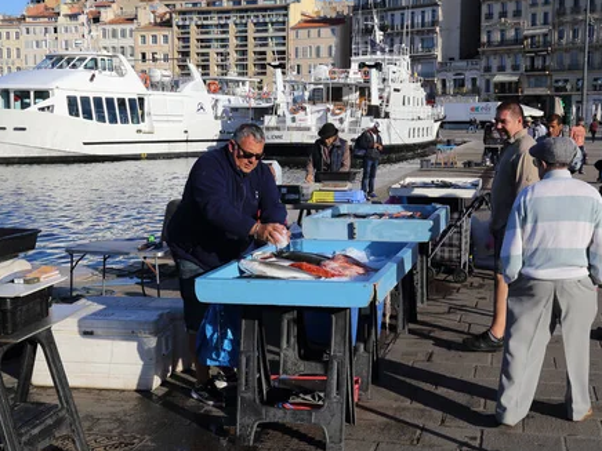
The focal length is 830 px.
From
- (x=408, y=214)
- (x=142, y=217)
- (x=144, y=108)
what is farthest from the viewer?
(x=144, y=108)

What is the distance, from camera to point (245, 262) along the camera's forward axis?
4.53 meters

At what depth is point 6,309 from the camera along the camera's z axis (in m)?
3.61

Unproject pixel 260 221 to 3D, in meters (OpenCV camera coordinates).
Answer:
(-0.27, -0.03, 5.53)

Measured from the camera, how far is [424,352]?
20.7 ft

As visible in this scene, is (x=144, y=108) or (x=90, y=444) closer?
(x=90, y=444)

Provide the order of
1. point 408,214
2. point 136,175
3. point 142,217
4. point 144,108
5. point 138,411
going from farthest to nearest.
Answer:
point 144,108 → point 136,175 → point 142,217 → point 408,214 → point 138,411

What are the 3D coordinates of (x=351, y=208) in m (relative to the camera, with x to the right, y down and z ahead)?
(0.47, -0.15, 7.75)

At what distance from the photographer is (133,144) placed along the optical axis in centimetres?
4604

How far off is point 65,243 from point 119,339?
10.5 metres

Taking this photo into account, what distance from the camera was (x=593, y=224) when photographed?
178 inches

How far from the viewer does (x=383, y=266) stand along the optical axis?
4.82 metres

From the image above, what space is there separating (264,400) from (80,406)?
1262 millimetres

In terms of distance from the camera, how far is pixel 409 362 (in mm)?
6032

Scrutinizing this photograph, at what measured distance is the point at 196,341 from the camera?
204 inches

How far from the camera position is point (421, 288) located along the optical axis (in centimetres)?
775

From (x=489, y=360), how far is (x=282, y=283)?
96.7 inches

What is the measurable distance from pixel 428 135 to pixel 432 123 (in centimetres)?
134

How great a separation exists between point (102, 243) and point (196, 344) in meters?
3.37

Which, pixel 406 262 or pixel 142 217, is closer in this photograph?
pixel 406 262

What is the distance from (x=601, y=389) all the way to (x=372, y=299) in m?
1.81

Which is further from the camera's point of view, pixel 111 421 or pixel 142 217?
pixel 142 217

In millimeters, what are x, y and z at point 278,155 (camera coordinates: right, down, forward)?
(-1137, -3522, 41718)
